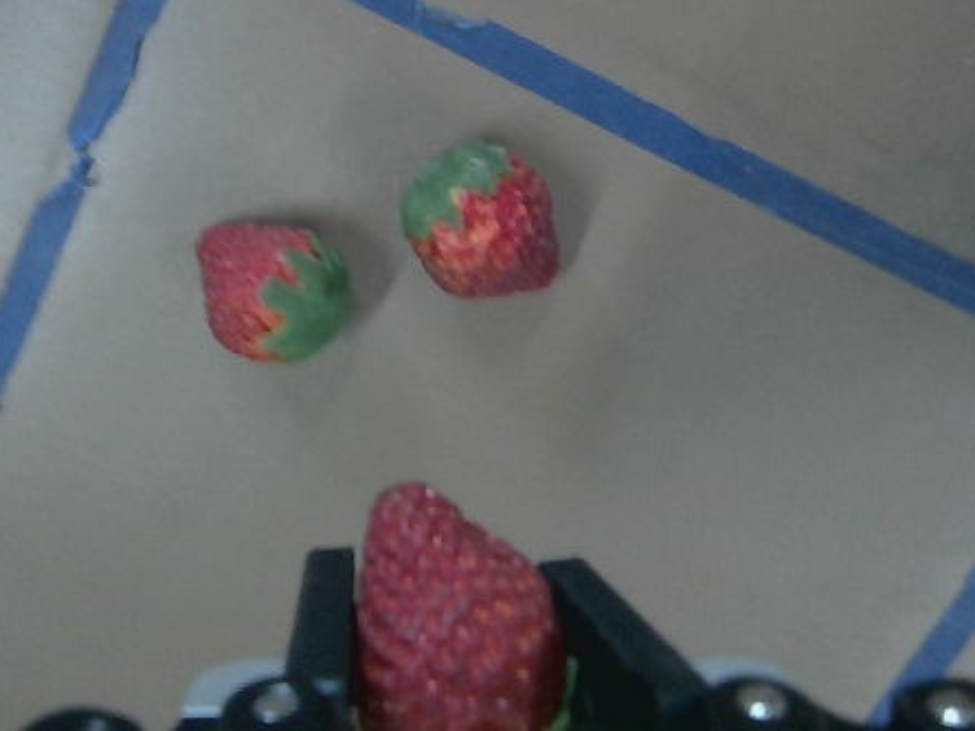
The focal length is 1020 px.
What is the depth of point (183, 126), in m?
0.234
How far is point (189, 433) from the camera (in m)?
0.253
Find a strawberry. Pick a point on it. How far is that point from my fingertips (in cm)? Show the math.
Where the fingertips would meet: pixel (454, 614), depth ≈ 16.0 cm
Strawberry: pixel (457, 670), depth ≈ 12.3 cm
Ahead = object depth − fingertip depth = 12.3 − 16.0 = -3.7 cm
Right of the fingertips ≈ -0.2 cm
Down from the fingertips ≈ -0.7 cm
Straight-line distance = √(ahead² + right² + down²) = √((-3.7)² + (-0.2)² + (-0.7)²) = 3.8 cm
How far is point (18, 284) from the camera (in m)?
0.246
